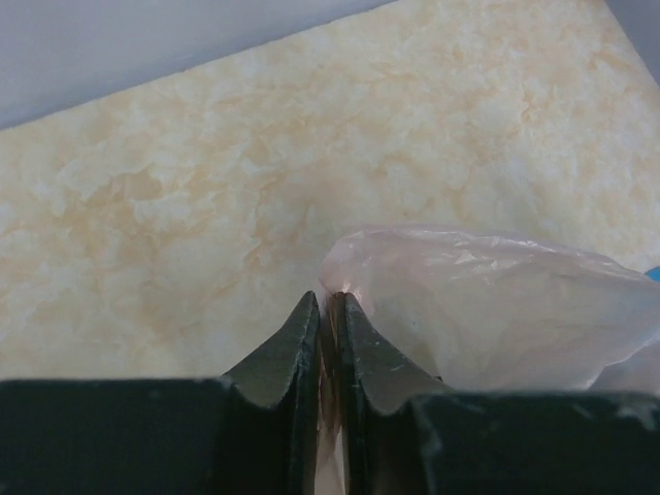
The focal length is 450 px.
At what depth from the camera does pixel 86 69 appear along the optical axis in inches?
12.95

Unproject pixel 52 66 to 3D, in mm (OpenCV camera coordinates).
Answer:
(-195, -127, 309)

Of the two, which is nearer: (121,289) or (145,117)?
(121,289)

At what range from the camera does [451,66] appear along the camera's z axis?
48.2 centimetres

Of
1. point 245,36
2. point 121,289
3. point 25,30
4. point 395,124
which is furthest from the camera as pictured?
point 395,124

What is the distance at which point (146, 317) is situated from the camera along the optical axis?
13.00 inches

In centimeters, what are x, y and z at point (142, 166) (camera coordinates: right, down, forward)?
(-14.9, -6.5, 35.4)

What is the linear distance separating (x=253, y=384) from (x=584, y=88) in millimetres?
609

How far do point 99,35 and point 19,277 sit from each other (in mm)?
179

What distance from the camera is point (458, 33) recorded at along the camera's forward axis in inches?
19.55

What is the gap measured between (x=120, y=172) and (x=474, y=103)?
1.184 feet

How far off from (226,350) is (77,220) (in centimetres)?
14.8

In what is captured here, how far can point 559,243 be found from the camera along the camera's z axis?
0.471 metres

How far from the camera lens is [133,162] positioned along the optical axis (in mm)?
353

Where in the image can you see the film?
[462,300]

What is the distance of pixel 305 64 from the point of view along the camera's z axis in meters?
0.424

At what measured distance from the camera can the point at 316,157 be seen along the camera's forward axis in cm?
40.5

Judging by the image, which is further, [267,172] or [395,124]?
[395,124]
